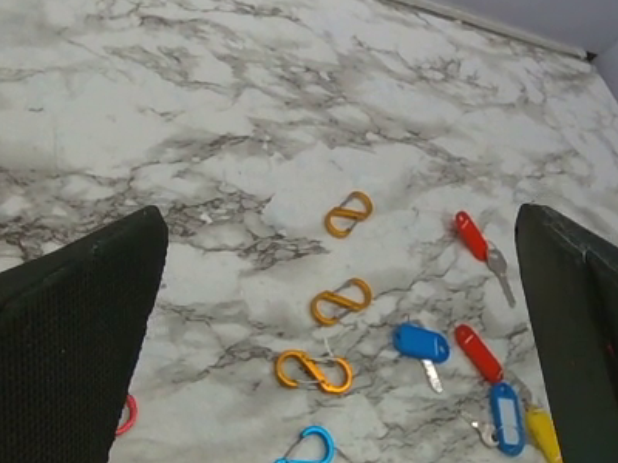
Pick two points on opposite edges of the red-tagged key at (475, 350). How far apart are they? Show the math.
Physical size ≈ 4.9 cm
Edge pixels: (457, 326), (500, 381)
Apparent size = √((500 - 457)² + (381 - 326)²) = 70 px
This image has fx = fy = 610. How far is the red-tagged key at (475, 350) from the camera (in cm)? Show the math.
Distance from the camera = focal length · physical size / apparent size = 610 · 4.9 / 70 = 42.7 cm
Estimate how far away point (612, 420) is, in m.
0.093
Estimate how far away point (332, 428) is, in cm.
35.9
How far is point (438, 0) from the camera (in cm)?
77.7
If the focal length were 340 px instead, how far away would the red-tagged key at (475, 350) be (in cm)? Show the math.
Distance from the camera = focal length · physical size / apparent size = 340 · 4.9 / 70 = 23.8 cm
